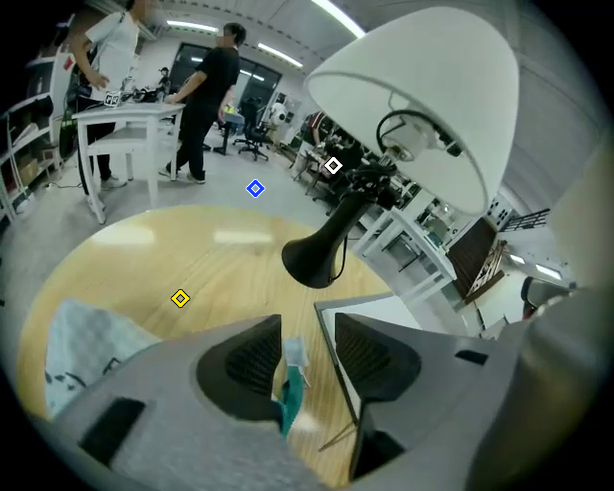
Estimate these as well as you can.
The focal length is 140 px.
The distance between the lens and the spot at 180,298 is 0.1 m.
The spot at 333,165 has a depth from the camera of 2.1 m.
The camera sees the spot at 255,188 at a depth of 1.9 m.
